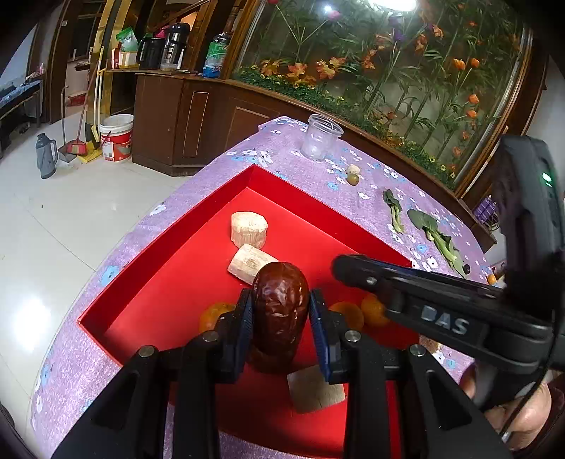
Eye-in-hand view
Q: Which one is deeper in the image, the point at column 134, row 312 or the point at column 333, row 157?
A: The point at column 333, row 157
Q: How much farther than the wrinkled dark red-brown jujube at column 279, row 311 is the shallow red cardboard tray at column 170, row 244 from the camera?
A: Around 0.046 meters
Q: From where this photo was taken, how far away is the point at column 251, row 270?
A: Around 0.158 meters
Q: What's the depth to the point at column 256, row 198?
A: Around 0.256 meters
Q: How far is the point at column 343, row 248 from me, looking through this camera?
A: Around 0.258 meters
